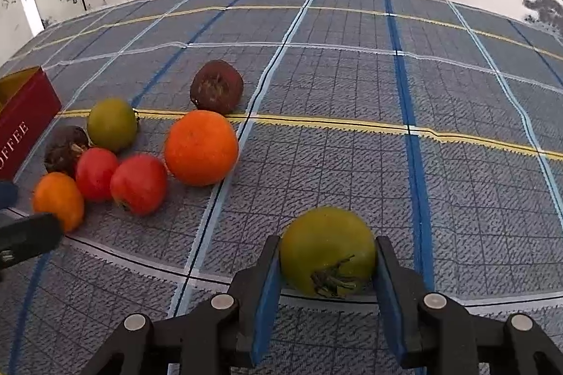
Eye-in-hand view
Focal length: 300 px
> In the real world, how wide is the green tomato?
1.4 inches
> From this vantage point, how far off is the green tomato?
3.9 inches
